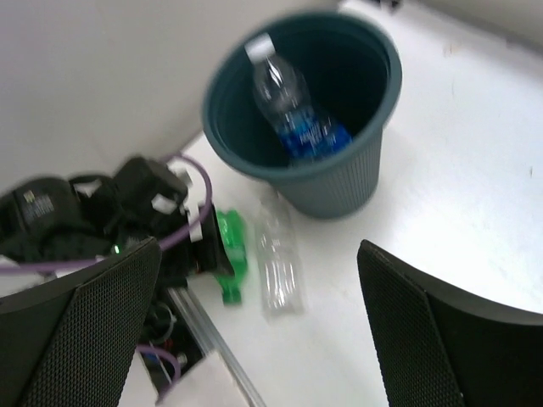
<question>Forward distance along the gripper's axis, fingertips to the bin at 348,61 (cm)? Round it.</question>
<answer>34</answer>
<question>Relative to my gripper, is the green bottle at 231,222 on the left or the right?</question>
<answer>left</answer>
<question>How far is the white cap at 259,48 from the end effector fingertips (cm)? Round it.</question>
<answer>32</answer>
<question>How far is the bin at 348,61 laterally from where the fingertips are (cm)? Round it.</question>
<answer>10 to the right</answer>
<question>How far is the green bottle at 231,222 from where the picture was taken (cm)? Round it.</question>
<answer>57</answer>
